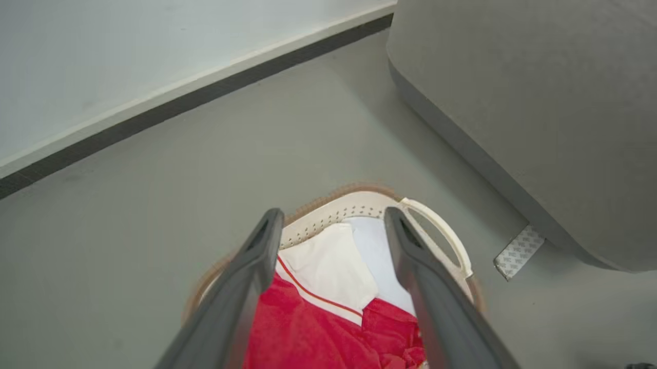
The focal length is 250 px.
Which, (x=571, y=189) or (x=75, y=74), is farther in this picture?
(x=75, y=74)

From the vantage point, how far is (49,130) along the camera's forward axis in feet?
1.406

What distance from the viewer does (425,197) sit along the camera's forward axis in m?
0.494

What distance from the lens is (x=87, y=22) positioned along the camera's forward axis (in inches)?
13.83

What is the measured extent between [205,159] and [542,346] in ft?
2.255

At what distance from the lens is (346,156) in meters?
0.529

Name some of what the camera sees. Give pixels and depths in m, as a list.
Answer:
- pale patterned strip [519, 250]: 0.452 m
- light-grey seat [538, 102]: 0.308 m
- cream basket [442, 231]: 0.285 m

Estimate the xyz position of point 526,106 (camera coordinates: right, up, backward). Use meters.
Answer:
(0.261, 0.116, -0.322)

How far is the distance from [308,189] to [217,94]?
31.9 cm

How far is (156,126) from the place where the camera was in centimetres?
53.8

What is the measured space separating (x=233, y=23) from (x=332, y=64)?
262mm

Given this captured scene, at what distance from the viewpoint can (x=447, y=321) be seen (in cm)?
6.0

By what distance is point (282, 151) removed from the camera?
527mm

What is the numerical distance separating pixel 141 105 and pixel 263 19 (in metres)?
0.298

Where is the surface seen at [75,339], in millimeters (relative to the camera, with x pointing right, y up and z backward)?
(-389, -224, -359)

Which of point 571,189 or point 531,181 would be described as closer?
point 571,189

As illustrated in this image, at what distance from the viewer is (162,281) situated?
1.325ft

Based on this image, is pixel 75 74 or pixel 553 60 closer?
pixel 553 60
